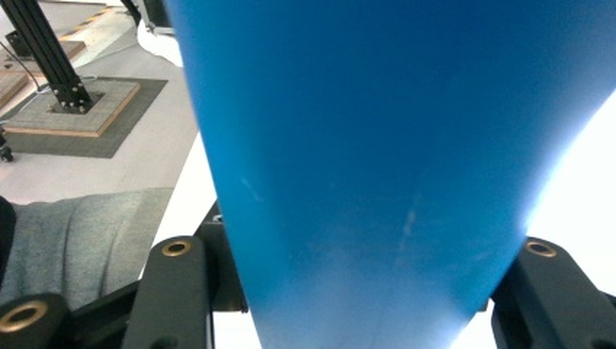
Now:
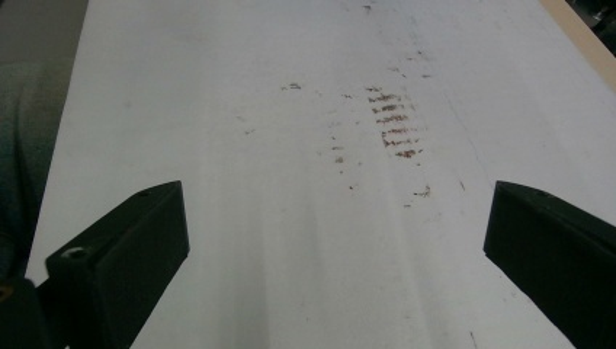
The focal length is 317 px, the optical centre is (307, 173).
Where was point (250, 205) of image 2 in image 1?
out of view
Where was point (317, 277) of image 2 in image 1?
out of view
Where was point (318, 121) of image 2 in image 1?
hidden
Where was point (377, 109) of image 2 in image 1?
hidden
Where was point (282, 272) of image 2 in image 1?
out of view
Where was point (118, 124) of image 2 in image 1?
hidden
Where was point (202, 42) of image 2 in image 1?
hidden
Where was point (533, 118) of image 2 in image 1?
out of view
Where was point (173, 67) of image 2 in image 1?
hidden
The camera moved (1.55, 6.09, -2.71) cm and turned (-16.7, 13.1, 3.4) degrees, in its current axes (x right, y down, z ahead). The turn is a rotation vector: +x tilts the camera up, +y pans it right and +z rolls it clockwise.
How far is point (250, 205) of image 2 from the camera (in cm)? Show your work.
Match in image 1: out of view, so can't triangulate
Depth ≈ 20.2 cm
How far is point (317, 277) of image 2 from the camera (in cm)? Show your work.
Match in image 1: out of view, so can't triangulate
Depth ≈ 18.7 cm
